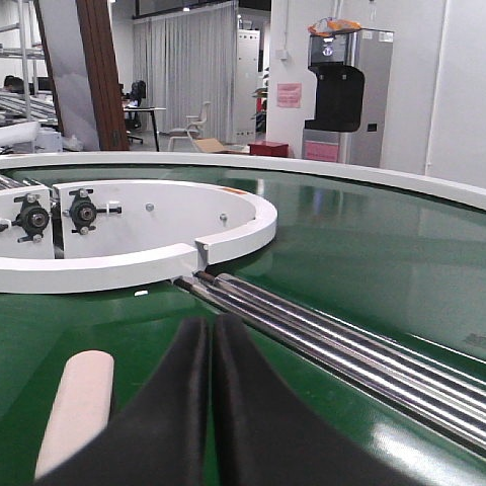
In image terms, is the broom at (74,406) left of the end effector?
yes
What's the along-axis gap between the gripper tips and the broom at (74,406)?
166 millimetres along the approach axis.
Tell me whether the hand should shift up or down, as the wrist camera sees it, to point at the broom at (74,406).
Down, in the image.
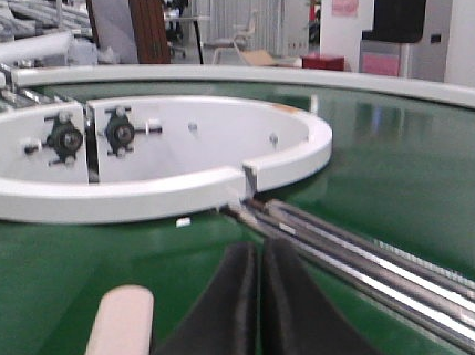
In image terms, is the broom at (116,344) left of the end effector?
yes
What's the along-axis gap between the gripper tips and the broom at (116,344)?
167 millimetres along the approach axis.
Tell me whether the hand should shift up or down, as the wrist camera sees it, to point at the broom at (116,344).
Down, in the image.
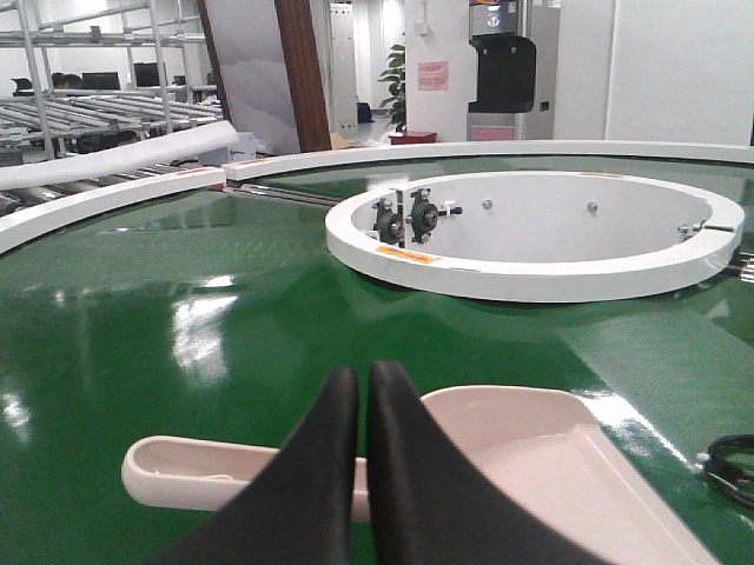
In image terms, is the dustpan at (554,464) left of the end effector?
no
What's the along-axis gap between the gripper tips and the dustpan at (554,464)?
193 millimetres along the approach axis.
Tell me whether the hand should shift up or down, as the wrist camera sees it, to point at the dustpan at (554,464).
Down, in the image.
